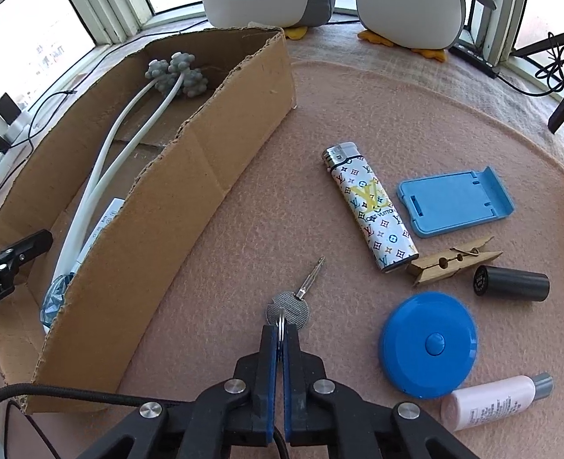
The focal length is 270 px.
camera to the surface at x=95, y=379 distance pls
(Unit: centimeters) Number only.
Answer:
9.5
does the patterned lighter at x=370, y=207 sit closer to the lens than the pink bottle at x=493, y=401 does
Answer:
No
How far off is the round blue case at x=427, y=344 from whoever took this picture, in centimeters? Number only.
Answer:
9.8
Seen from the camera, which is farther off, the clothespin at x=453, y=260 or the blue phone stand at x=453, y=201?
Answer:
blue phone stand
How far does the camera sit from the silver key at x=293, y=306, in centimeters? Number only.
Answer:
12.5
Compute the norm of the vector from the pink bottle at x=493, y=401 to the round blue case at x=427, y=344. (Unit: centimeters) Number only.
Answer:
4.6
